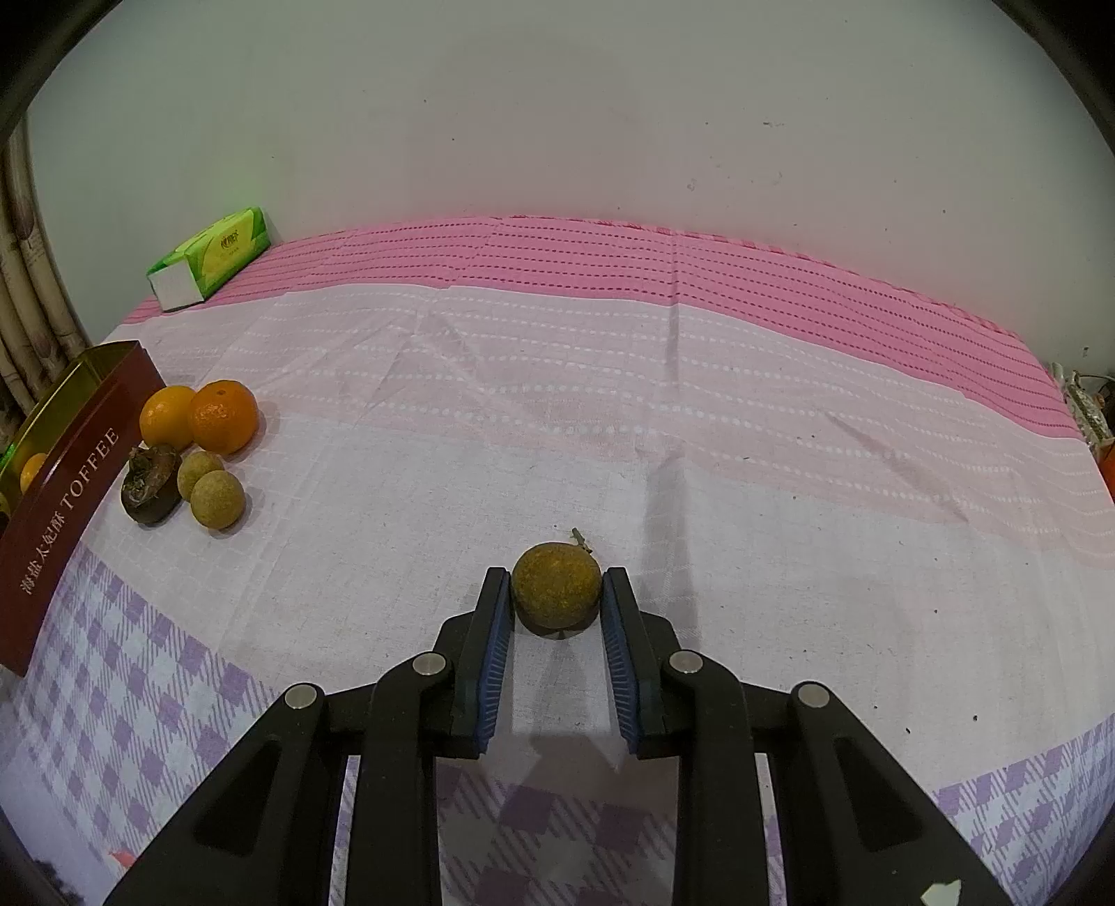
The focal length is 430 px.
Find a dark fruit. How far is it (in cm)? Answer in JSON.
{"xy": [555, 580], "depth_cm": 11.2}
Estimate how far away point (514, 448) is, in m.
0.170
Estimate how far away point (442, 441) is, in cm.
17.3
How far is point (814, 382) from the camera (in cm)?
20.1
